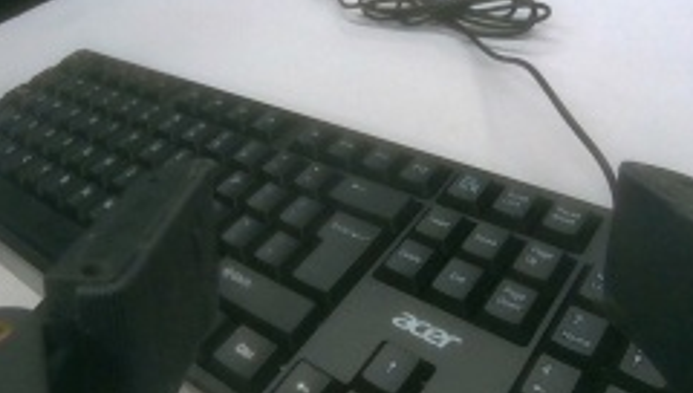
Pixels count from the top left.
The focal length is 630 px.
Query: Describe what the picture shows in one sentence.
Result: A black Acer keyboard lies on a white surface with a coiled cable behind it, and two dark gripper fingers reach in from the sides.
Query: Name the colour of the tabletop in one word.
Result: White
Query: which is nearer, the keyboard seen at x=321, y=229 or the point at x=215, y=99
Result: keyboard seen at x=321, y=229
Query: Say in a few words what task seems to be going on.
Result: Reaching toward a keyboard with a gripper
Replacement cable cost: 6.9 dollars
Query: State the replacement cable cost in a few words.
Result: 6.9 dollars
